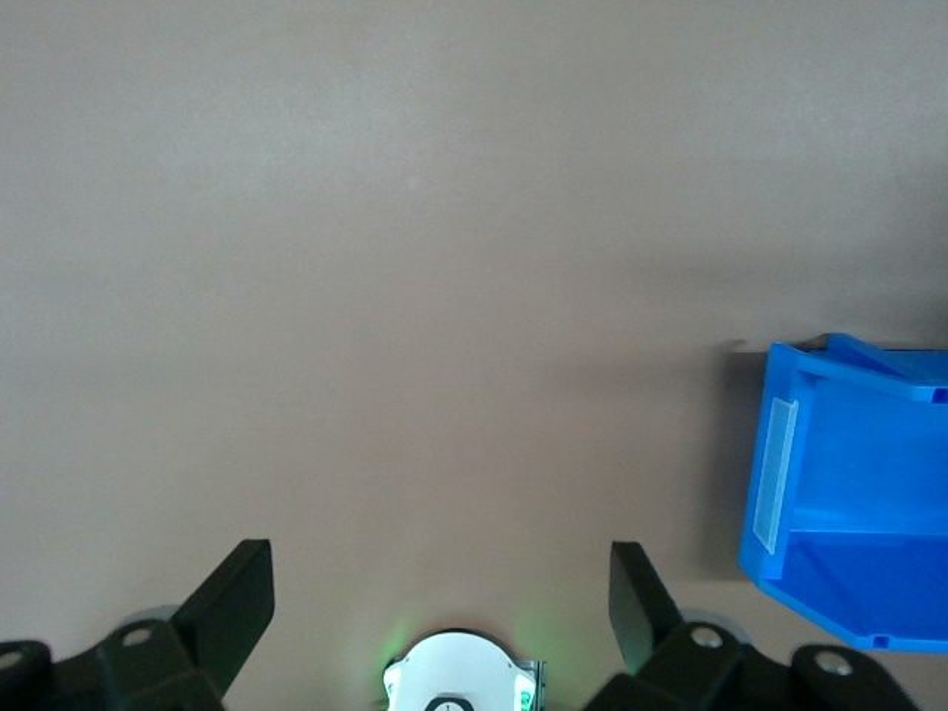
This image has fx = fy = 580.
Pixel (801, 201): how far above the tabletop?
0.000 m
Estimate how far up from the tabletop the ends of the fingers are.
0.428 m
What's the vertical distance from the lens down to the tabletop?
0.566 m
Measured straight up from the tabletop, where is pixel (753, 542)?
0.035 m
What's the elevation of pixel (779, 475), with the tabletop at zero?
0.055 m
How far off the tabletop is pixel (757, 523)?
0.035 m
